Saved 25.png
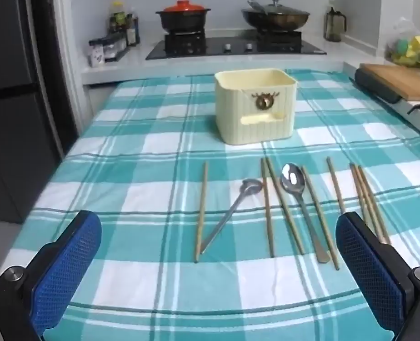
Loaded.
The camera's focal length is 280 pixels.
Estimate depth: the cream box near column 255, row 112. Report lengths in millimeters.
approximately 545 mm
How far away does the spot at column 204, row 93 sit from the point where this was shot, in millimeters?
approximately 829 mm
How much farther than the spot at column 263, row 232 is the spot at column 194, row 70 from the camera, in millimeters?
approximately 574 mm
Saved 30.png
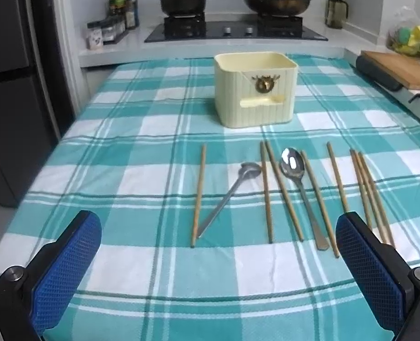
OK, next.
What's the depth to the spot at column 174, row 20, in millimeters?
approximately 1076 mm
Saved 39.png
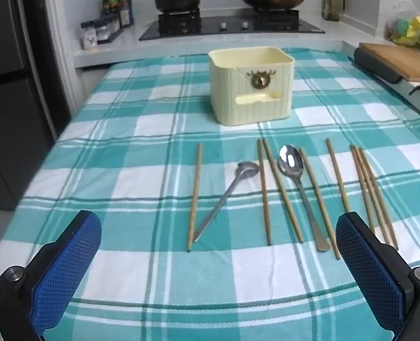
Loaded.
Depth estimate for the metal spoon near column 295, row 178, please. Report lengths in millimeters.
approximately 421 mm
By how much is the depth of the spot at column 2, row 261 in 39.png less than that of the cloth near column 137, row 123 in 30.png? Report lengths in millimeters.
288 mm
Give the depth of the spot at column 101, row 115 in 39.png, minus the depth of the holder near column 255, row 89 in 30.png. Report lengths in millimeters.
105 mm
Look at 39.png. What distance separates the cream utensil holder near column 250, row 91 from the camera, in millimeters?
approximately 513 mm
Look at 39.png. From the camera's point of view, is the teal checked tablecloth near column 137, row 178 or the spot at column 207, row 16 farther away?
the spot at column 207, row 16
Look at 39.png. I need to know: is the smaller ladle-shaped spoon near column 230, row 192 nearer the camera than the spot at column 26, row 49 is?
yes
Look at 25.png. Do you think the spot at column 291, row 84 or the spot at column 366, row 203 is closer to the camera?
the spot at column 366, row 203
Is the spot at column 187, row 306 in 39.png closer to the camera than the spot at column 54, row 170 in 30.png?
yes
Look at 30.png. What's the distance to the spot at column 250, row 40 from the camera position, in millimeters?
approximately 953 mm
